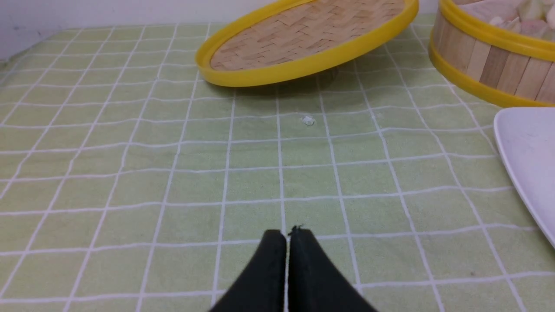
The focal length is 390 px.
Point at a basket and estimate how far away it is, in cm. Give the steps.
Location: (494, 61)
Opposite edges: (474, 95), (508, 31)
Span in the image = sqrt((508 - 474)^2 + (95 - 31)^2) = 72 px
Actual span ≈ 7.0 cm
Distance = focal length * actual span / span in the image = 390 * 7.0 / 72 = 37.9 cm
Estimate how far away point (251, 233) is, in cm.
29.1
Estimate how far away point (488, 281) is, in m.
0.256
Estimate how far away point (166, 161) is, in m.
0.355
